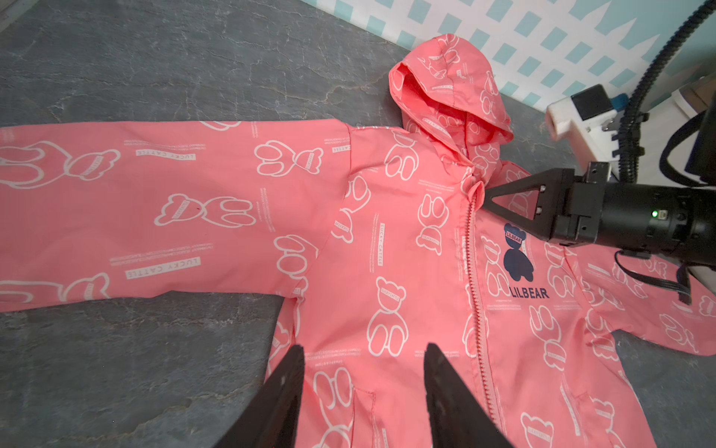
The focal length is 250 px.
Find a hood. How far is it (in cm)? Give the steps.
Position in the image: (443, 87)
Edge pixels: (403, 60), (510, 140)
Apparent span = sqrt((510 - 403)**2 + (140 - 60)**2) = 134 px
Physical span ~ 17.6 cm
Depth = focal length * physical span / apparent span = 250 * 17.6 / 134 = 32.8 cm
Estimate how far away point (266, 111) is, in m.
0.29
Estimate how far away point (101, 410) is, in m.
0.15
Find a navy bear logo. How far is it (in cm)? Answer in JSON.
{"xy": [518, 265], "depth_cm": 31.1}
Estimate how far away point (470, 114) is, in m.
0.33
